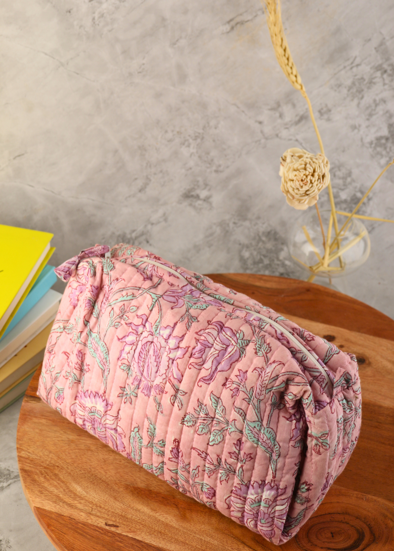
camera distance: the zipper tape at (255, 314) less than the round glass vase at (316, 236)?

yes

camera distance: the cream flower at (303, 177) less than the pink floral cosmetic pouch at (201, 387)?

no

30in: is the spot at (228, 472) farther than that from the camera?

no

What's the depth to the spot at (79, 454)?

54.1cm

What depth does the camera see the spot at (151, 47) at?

65.9cm

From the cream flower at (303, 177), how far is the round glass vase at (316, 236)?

13.9cm

